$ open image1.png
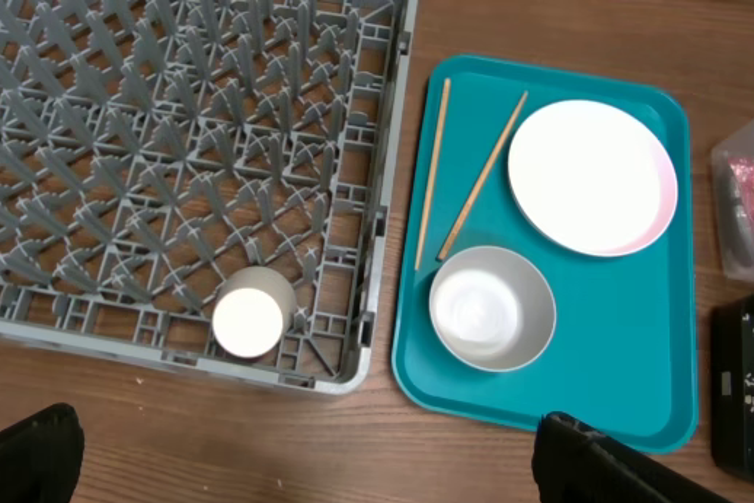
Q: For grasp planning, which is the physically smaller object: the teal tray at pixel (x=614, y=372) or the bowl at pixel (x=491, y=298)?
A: The bowl
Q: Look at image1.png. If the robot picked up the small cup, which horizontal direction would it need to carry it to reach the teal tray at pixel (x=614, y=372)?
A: Right
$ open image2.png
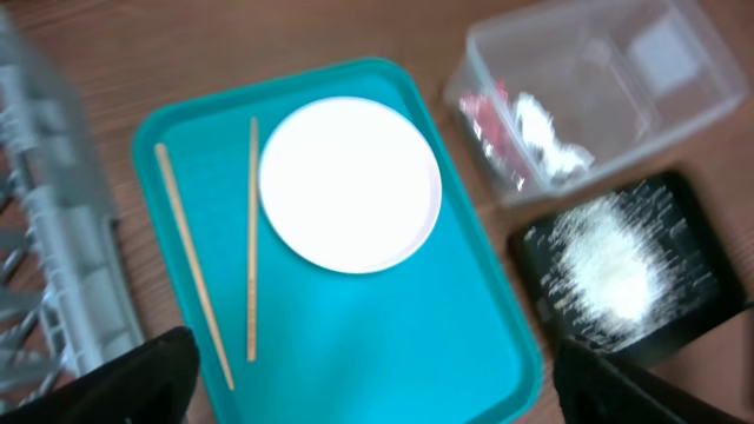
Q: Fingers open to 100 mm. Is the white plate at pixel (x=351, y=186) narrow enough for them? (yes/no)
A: No
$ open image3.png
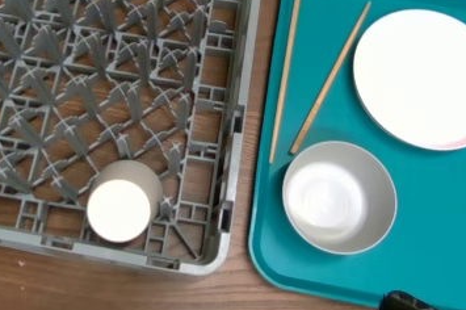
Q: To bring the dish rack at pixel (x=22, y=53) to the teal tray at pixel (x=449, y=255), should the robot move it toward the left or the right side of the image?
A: Right
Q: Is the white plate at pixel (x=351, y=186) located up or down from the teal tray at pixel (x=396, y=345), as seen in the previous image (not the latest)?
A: Up
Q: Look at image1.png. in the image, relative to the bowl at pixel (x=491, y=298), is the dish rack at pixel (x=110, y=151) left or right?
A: Left
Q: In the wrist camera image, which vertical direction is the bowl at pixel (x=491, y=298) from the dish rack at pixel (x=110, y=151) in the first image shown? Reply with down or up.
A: Down
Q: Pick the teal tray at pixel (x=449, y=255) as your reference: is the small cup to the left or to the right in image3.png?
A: Left
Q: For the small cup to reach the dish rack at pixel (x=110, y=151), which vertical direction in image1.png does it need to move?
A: Up
